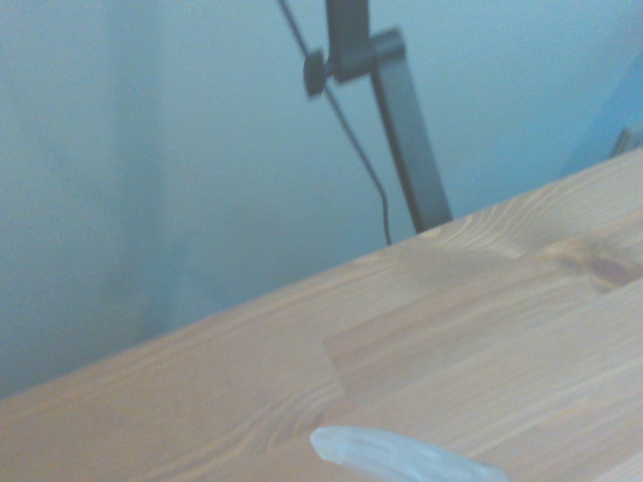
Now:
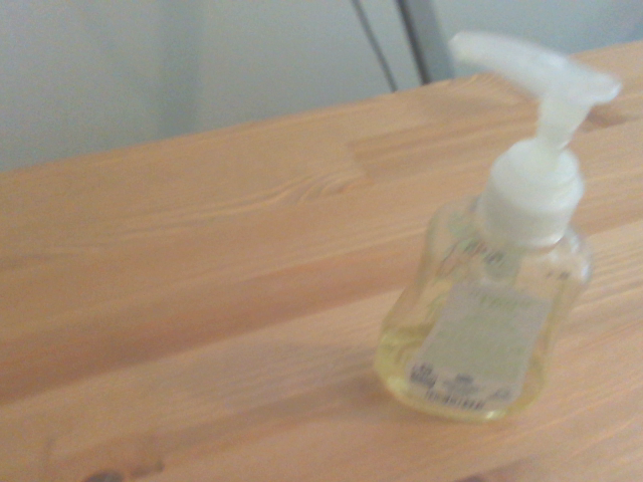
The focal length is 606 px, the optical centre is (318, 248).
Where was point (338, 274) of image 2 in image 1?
out of view
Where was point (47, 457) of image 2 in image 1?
out of view
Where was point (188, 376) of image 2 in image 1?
out of view
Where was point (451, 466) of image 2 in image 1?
out of view
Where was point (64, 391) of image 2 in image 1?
out of view
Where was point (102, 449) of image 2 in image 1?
out of view
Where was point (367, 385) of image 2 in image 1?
out of view
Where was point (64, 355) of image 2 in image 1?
out of view
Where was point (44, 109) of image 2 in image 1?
out of view
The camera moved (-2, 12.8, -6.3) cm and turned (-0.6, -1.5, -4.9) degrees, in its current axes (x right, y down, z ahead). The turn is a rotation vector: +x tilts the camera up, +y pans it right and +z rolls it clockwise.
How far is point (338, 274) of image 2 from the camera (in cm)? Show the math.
Same point in image 1: out of view, so can't triangulate
Depth by eye ~ 33.9 cm
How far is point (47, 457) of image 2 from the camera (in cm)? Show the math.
Same point in image 1: out of view, so can't triangulate
Depth by eye ~ 27.3 cm
